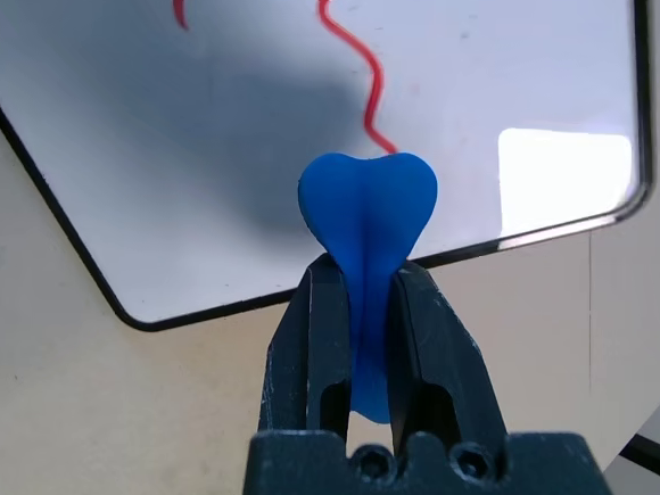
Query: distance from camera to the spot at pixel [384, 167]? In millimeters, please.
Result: 105 millimeters
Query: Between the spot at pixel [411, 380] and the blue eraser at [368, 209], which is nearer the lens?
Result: the spot at pixel [411, 380]
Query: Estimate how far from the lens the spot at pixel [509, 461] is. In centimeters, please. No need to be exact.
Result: 6 centimeters
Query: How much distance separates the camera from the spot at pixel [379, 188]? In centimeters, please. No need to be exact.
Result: 10 centimeters
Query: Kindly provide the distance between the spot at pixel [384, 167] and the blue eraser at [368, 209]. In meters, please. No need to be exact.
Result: 0.01 meters
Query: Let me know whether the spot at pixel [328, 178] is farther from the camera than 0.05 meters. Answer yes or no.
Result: yes
